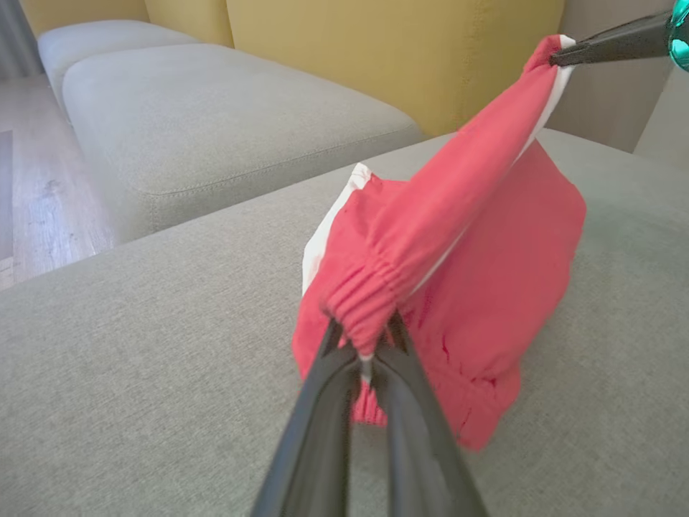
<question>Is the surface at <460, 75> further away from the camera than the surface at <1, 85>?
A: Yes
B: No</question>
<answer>B</answer>
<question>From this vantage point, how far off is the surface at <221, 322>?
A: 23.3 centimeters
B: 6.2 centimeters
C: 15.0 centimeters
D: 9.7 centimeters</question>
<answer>A</answer>
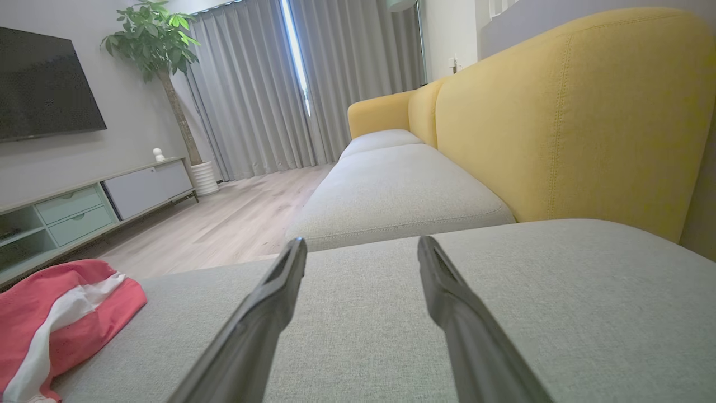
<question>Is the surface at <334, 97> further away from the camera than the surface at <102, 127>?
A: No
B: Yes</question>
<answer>B</answer>
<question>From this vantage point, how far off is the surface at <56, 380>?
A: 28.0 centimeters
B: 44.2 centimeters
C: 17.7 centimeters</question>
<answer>A</answer>
